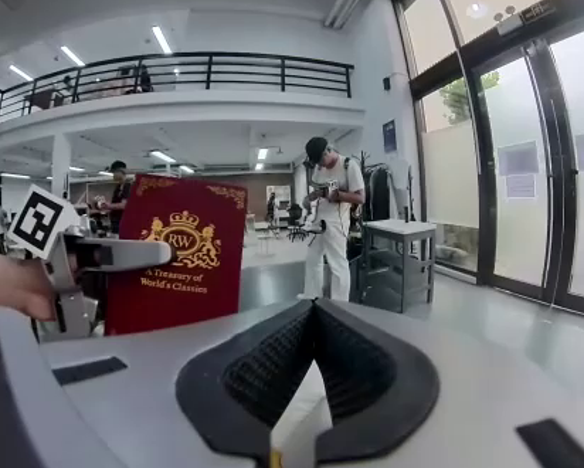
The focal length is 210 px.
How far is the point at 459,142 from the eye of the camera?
6.276 ft

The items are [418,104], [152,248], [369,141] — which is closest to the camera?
[152,248]

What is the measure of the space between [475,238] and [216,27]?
531.2 centimetres

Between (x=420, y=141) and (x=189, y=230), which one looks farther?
(x=420, y=141)

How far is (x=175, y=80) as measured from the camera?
9.178ft

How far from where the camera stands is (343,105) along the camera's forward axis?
309.2cm

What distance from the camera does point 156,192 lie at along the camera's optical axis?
259mm

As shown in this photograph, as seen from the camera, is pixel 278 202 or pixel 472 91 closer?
pixel 472 91

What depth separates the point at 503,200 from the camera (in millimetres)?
1529

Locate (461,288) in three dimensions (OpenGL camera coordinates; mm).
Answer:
(1809, -667, -1939)

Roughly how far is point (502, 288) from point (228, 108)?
13.788ft

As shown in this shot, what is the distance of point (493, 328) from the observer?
1.23 m

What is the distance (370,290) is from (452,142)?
6.696 feet

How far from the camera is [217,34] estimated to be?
2802 mm

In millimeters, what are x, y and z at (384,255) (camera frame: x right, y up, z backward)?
(994, -259, -2206)

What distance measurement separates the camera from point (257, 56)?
2898 millimetres

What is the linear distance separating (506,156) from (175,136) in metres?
5.38

